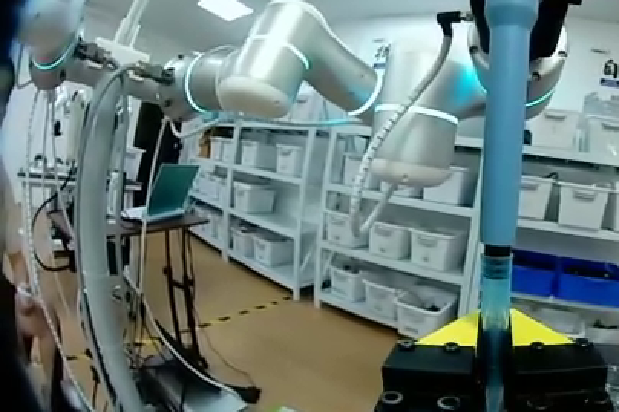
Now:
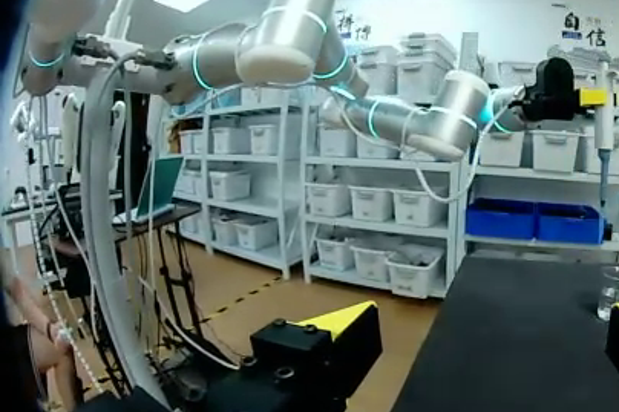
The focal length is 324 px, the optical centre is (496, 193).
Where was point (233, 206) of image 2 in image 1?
[253, 219]
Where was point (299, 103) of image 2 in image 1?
[328, 128]
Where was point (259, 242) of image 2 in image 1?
[275, 259]
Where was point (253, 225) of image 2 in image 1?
[270, 242]
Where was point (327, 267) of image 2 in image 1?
[337, 295]
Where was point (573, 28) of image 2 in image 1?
[612, 76]
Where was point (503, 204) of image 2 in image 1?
[524, 256]
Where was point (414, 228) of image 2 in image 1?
[429, 271]
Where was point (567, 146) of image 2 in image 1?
[596, 201]
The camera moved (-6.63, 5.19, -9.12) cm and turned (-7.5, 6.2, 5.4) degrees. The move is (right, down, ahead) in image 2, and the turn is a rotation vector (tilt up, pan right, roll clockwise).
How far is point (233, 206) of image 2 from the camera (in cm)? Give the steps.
In image 1: (253, 219)
Lens distortion: too large to triangulate
Estimated depth ≈ 212.9 cm
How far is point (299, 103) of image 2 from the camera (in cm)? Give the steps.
In image 1: (328, 128)
Lens distortion: too large to triangulate
Estimated depth ≈ 213.1 cm
